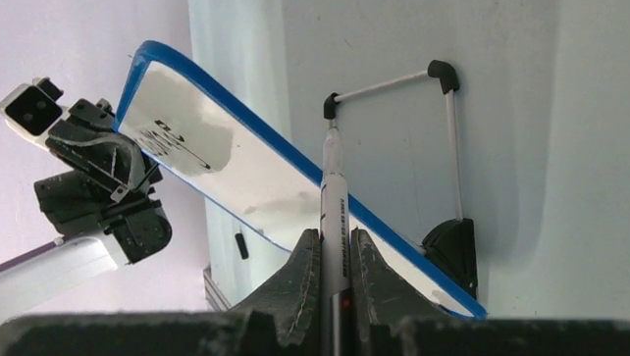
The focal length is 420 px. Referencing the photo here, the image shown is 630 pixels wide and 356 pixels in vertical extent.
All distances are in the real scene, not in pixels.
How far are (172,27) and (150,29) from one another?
42 mm

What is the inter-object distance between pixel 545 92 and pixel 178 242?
2.889 ft

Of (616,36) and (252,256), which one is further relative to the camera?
(252,256)

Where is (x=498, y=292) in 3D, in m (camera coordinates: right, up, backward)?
(0.108, -0.067, -0.239)

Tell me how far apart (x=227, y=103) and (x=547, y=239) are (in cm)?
17.0

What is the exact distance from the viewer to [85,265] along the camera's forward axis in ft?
1.766

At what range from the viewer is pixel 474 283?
0.823 ft

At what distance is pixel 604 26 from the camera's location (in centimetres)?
17.4

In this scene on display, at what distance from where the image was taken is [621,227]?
175 millimetres

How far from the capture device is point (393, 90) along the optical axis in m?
0.308

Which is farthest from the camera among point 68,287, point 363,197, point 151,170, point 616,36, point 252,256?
point 252,256

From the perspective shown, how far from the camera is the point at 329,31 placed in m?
0.380

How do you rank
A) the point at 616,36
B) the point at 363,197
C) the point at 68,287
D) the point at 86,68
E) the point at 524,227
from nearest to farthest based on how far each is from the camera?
the point at 616,36 < the point at 524,227 < the point at 363,197 < the point at 68,287 < the point at 86,68

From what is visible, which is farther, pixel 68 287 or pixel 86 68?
pixel 86 68

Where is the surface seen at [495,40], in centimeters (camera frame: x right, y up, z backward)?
(9.8, 7.5, -22.5)

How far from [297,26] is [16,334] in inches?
17.01

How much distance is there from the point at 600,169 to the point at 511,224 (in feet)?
0.188

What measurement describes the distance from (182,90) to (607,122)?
179mm

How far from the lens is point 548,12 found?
19.6 centimetres

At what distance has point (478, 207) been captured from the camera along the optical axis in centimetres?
24.7

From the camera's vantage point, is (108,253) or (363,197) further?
(108,253)

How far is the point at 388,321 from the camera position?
0.232 feet

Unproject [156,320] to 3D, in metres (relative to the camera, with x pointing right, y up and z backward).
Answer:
(-0.013, -0.012, -0.036)
